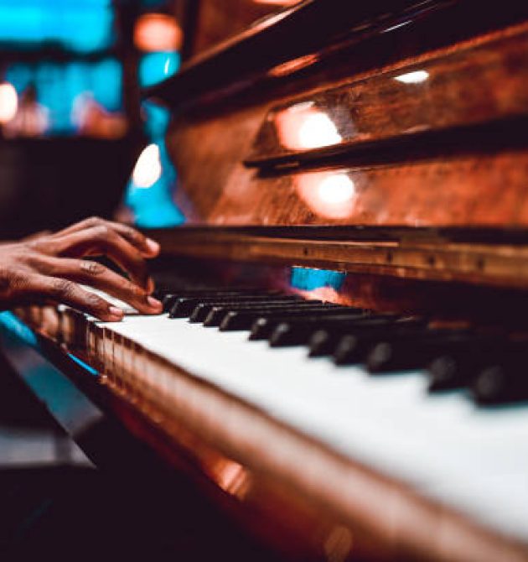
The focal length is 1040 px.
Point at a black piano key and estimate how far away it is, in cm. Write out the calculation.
Location: (261, 309)
Opposite edges: (207, 316), (334, 304)
Apparent span = √((334 − 207)² + (316 − 304)²) = 128 px
Real span ≈ 8.3 cm
Distance = focal length × real span / apparent span = 1040 × 8.3 / 128 = 67.4 cm
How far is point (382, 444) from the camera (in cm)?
44.2
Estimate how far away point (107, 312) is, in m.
0.71
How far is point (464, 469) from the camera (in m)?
0.42
